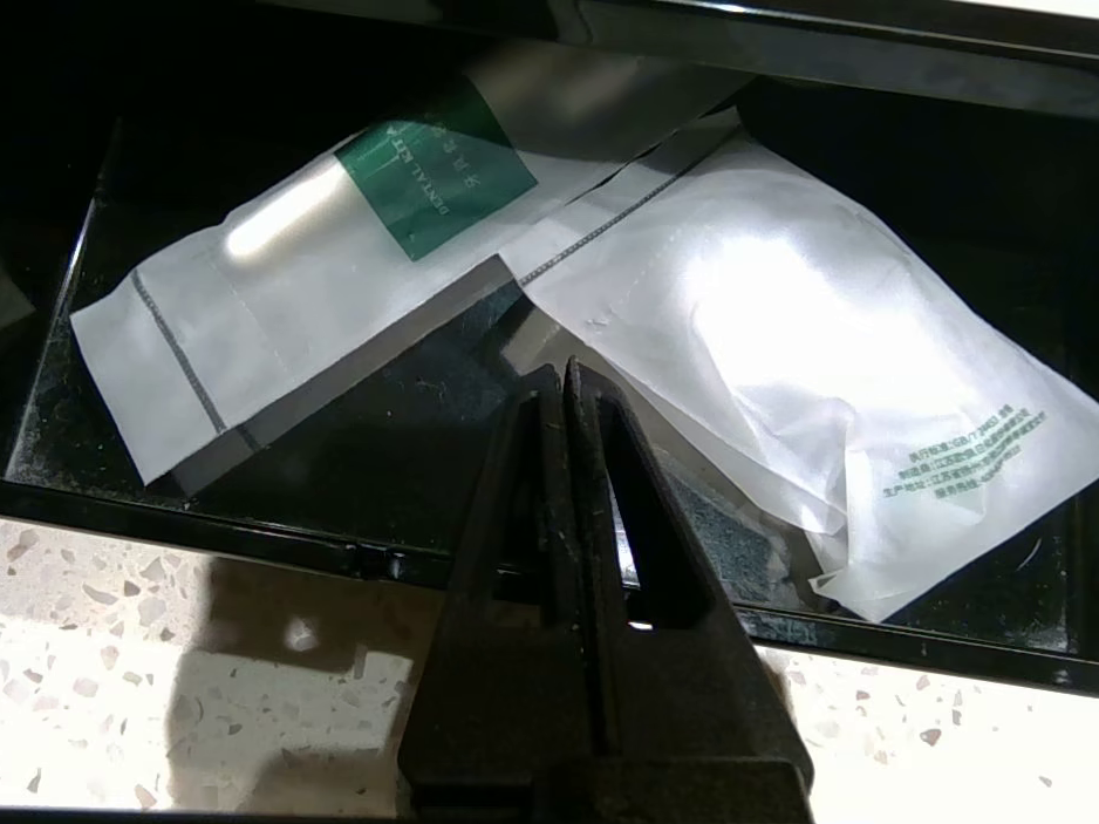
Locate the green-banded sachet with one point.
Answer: (x=436, y=176)
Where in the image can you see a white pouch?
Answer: (x=803, y=340)
